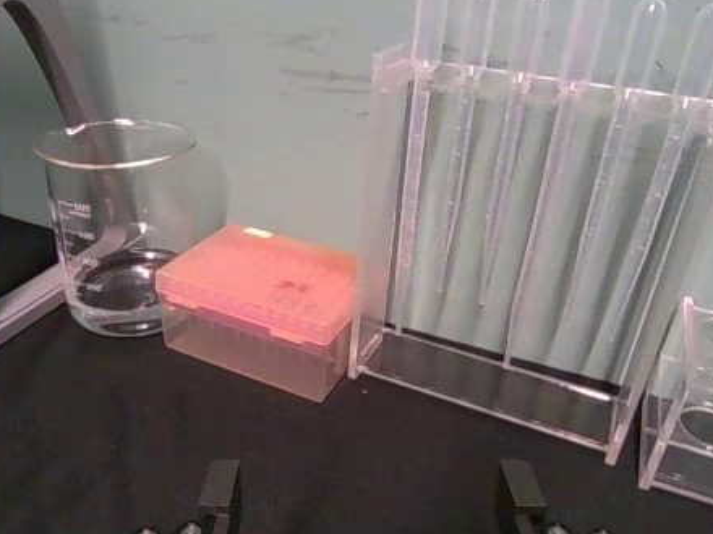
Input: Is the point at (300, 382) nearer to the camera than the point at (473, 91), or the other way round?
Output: point at (473, 91)
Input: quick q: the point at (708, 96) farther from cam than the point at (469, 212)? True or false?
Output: false
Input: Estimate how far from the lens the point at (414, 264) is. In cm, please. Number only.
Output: 40.7
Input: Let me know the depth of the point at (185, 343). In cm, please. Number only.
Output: 38.7
